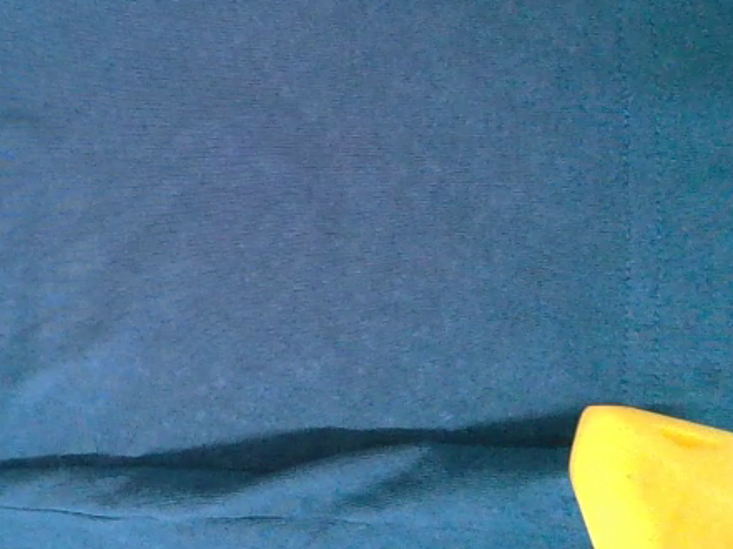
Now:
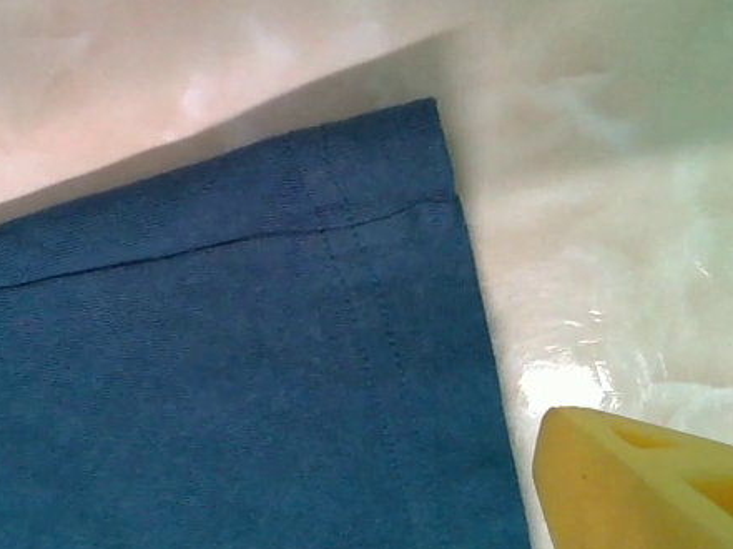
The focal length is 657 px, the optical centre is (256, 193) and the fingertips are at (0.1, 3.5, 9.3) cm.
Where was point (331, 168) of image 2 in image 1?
out of view
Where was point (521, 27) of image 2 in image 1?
out of view
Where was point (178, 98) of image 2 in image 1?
out of view
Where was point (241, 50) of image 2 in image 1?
out of view
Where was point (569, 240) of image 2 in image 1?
out of view
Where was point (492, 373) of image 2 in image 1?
out of view
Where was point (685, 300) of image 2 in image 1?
out of view
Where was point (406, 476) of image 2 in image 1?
[636, 183]
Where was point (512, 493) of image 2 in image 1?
out of view
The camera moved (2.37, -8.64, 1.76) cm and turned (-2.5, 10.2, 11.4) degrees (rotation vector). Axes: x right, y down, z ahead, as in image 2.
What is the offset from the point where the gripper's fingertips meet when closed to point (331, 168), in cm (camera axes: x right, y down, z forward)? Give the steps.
In image 1: out of view, so can't triangulate
Depth by eye ~ 12.3 cm
Right of the camera = (x - centre x) * depth / focal length = (331 - 256) * 12.3 / 657 = 1.4 cm
Down from the camera = (y - centre y) * depth / focal length = (168 - 193) * 12.3 / 657 = -0.5 cm
Offset = (right, down, depth) - fingertips = (1.4, -0.5, 12.3) - (0.1, 3.5, 9.3) = (1.3, -4.0, 3.0) cm
Is that point where the fingertips would close? no
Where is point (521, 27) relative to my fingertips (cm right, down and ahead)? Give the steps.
In image 1: out of view, so can't triangulate
Depth by eye ~ 11.5 cm
Right of the camera = (x - centre x) * depth / focal length = (521 - 256) * 11.5 / 657 = 4.6 cm
Down from the camera = (y - centre y) * depth / focal length = (27 - 193) * 11.5 / 657 = -2.9 cm
Offset = (right, down, depth) - fingertips = (4.6, -2.9, 11.5) - (0.1, 3.5, 9.3) = (4.5, -6.4, 2.2) cm
Is that point where the fingertips would close? no
